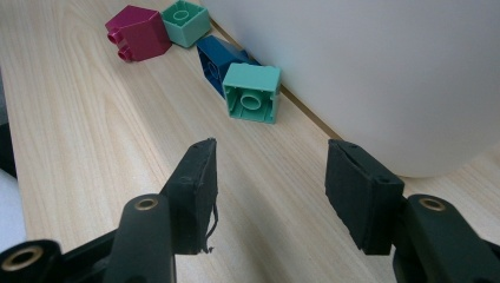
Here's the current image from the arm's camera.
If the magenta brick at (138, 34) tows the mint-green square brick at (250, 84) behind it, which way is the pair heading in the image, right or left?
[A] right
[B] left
B
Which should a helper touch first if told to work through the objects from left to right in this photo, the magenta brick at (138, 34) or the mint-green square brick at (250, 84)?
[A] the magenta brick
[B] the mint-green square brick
A
